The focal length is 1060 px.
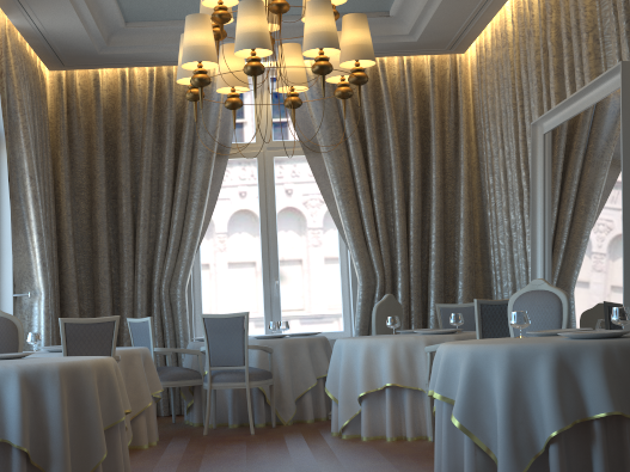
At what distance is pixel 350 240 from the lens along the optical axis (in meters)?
12.2

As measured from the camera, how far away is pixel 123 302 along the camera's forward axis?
1209cm

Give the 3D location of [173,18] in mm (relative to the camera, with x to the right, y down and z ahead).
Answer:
(-1535, -2367, 11350)

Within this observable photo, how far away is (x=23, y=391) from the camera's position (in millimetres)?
6101

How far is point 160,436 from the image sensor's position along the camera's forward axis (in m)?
9.90

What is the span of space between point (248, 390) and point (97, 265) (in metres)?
3.12

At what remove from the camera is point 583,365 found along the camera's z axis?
19.2ft

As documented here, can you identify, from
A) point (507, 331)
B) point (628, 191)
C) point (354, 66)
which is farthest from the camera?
point (507, 331)

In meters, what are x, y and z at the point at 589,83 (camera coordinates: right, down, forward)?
(1.99, -1.11, 7.77)

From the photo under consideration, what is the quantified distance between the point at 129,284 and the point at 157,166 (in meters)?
1.44

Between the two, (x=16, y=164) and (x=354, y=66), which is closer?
(x=354, y=66)

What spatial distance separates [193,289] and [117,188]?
152 centimetres

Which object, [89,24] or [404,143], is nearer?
[89,24]

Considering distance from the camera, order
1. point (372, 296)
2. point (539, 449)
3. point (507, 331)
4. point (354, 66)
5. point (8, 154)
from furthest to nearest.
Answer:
point (372, 296)
point (8, 154)
point (507, 331)
point (354, 66)
point (539, 449)

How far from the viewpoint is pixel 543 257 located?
360 inches

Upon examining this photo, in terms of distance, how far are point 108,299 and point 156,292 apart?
549 mm

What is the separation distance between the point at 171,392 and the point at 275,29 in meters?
4.62

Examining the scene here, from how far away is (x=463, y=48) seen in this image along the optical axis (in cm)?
1239

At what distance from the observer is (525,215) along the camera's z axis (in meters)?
10.6

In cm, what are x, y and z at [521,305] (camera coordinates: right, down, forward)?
(148, 49, 777)

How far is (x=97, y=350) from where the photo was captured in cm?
818

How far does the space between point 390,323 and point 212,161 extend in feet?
11.5

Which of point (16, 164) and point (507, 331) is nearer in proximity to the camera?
point (507, 331)
